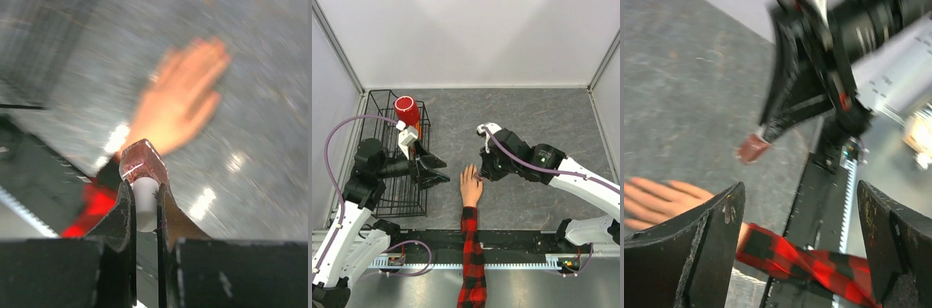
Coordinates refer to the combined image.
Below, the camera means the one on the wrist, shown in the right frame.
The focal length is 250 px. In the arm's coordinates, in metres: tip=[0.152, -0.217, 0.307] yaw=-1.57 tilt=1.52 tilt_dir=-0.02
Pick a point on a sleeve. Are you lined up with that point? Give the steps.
Sleeve: pixel (806, 263)
Spot straight below the gripper: (714, 275)
Error right in the picture ~ 0.131 m
Error up in the picture ~ 0.023 m
Picture right, in the arm's axes = (cos(yaw), sin(yaw)) = (cos(-1.57), sin(-1.57)) = (0.001, -1.000)
Picture up, in the arm's axes = (-sin(yaw), cos(yaw)) = (1.000, 0.001)
Move = error right * picture right + error up * picture up = 0.131 * (0.001, -1.000) + 0.023 * (1.000, 0.001) = (0.023, -0.131) m
Goal = tip + move = (0.152, -0.217) + (0.023, -0.131) = (0.175, -0.348) m
Length of the move = sqrt(0.023**2 + (-0.131)**2) = 0.133 m
Lined up (within 0.02 m)? 0.133 >= 0.02, so no
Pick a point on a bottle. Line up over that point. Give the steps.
Bottle: pixel (752, 148)
Spot straight below the gripper: (714, 275)
Error right in the picture ~ -0.014 m (as if seen from straight overhead; perspective puts the point's pixel right of the landing spot)
Error up in the picture ~ 0.085 m
Picture right, in the arm's axes = (cos(yaw), sin(yaw)) = (cos(-1.57), sin(-1.57)) = (0.001, -1.000)
Picture up, in the arm's axes = (-sin(yaw), cos(yaw)) = (1.000, 0.001)
Move = error right * picture right + error up * picture up = -0.014 * (0.001, -1.000) + 0.085 * (1.000, 0.001) = (0.085, 0.014) m
Goal = tip + move = (0.152, -0.217) + (0.085, 0.014) = (0.237, -0.203) m
Length of the move = sqrt(0.085**2 + 0.014**2) = 0.086 m
Already lined up (within 0.02 m)? 0.086 >= 0.02, so no
